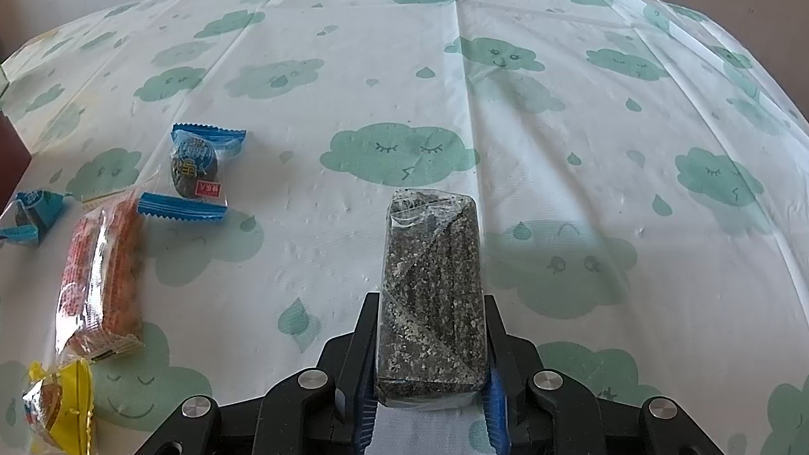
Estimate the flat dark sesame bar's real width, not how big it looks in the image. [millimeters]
26 millimetres
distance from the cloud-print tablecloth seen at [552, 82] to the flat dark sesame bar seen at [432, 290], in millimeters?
183 millimetres
